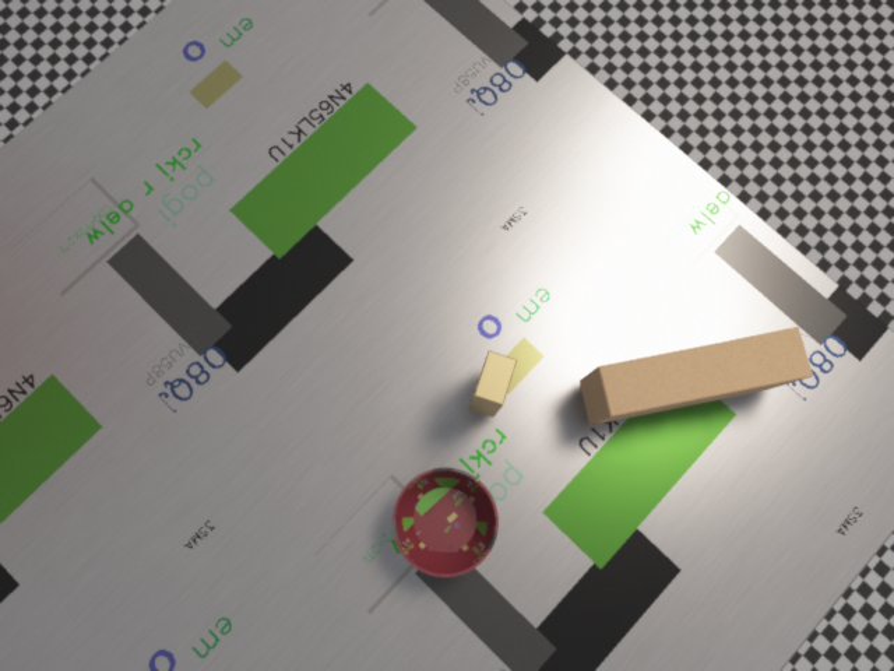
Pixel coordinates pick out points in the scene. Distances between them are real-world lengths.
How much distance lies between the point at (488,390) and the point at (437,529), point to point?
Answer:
12.2 centimeters
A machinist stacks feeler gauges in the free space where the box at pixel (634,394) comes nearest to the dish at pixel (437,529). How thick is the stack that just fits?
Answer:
8.8 centimeters
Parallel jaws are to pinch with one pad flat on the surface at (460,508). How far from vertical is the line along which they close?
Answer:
0 deg
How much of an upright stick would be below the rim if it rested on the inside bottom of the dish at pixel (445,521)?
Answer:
2.8 centimeters
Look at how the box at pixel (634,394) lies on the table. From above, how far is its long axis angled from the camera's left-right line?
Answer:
11 deg
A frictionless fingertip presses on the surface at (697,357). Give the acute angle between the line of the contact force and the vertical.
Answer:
0 deg
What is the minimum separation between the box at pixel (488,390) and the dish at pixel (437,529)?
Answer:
4.4 centimeters
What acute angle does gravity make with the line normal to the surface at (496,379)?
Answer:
0 deg
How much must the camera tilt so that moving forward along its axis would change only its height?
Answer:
11 deg
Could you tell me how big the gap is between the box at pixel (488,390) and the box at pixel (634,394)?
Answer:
5.3 centimeters
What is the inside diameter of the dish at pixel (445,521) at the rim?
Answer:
6.7 centimeters
